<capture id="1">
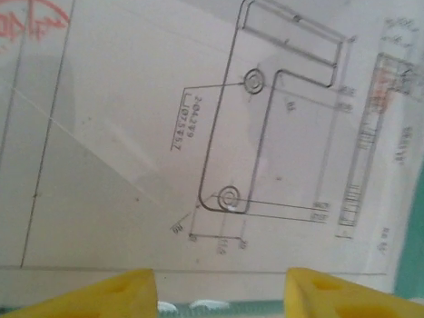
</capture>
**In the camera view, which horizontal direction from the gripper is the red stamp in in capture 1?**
left

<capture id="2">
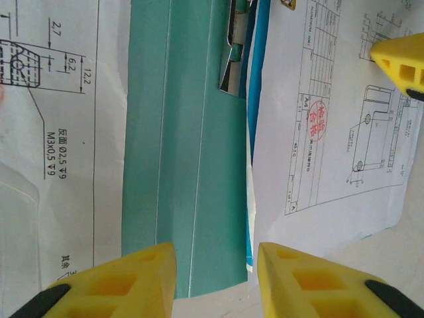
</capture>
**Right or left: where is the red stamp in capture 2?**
right

